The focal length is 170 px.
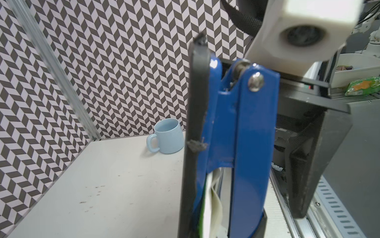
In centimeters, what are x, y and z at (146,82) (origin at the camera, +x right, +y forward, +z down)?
(-17.5, 69.6, -13.1)

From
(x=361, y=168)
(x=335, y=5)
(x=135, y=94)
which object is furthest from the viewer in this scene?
(x=135, y=94)

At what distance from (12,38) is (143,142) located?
1.627 ft

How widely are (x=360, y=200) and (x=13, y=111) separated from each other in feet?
3.069

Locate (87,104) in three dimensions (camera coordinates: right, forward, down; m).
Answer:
(-0.450, 0.755, -0.053)

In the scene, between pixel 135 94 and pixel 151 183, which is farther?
pixel 135 94

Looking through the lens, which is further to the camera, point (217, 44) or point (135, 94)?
point (135, 94)

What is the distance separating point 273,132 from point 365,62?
3.354ft

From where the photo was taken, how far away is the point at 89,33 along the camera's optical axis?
62.4 centimetres

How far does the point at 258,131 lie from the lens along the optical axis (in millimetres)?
77

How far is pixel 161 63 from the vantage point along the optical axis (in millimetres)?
655

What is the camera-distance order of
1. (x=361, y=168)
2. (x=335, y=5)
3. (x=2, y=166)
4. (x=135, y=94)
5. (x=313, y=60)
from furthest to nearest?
(x=135, y=94)
(x=2, y=166)
(x=361, y=168)
(x=313, y=60)
(x=335, y=5)

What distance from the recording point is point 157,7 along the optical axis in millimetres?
573

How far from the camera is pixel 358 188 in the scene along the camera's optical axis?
0.359 metres

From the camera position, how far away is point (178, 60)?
64.8 centimetres

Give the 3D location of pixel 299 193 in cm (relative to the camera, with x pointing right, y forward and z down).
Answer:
(8.1, 11.8, 5.2)

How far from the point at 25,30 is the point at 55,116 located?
267 millimetres

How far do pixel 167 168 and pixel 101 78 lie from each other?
444 mm

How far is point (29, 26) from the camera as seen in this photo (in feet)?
1.966

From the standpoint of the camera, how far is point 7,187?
18.13 inches

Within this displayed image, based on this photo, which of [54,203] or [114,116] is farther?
[114,116]

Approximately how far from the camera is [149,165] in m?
0.552

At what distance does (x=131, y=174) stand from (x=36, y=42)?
539mm
